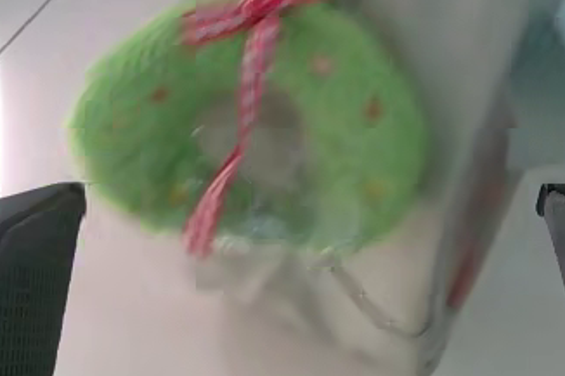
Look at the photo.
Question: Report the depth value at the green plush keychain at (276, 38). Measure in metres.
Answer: Close to 0.141 m.

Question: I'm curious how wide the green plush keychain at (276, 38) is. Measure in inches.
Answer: About 2.7 in across.

